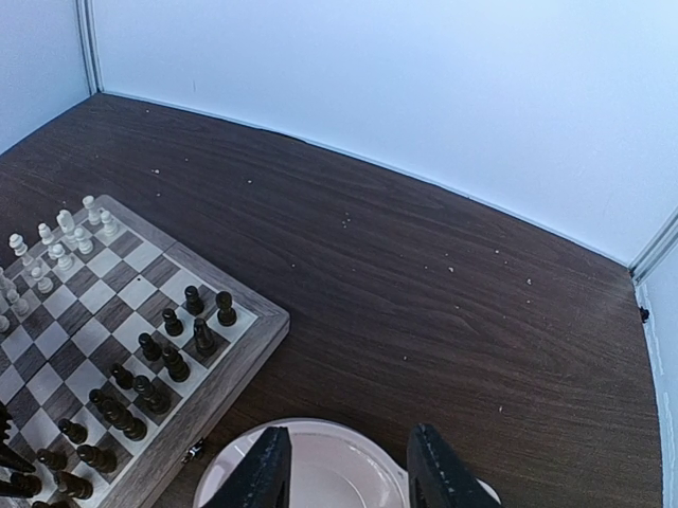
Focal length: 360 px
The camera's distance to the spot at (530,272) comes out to 43.1 centimetres.
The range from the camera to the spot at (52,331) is 24.1 centimetres.
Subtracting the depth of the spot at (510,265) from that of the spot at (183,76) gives 13.7 centimetres.
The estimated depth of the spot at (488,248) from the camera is 44.8 centimetres.
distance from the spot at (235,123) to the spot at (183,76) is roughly 15.6 centimetres
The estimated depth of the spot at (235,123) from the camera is 57.0 centimetres.
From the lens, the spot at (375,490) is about 20.8 centimetres away.
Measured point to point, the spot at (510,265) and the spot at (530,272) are 3.1 centimetres apart.
